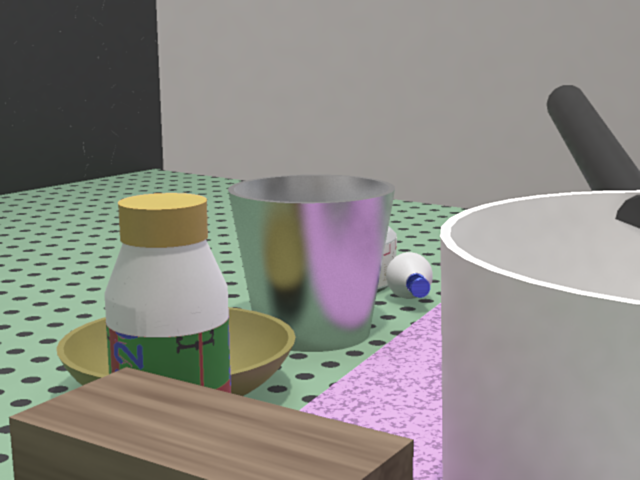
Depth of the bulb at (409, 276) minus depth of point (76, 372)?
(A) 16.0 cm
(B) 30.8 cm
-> (A) 16.0 cm
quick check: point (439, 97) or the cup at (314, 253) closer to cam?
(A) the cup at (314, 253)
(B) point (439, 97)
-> (A) the cup at (314, 253)
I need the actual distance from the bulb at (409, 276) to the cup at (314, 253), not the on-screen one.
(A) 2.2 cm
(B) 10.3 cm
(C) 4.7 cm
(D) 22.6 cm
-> (B) 10.3 cm
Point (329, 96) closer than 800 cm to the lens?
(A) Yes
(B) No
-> (A) Yes
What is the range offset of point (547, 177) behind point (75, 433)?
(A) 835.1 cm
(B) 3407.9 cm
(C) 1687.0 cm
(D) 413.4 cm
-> (D) 413.4 cm
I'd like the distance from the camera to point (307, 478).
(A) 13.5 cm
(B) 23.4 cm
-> (B) 23.4 cm
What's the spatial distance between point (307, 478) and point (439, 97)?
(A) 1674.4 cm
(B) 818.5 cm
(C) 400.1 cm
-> (C) 400.1 cm
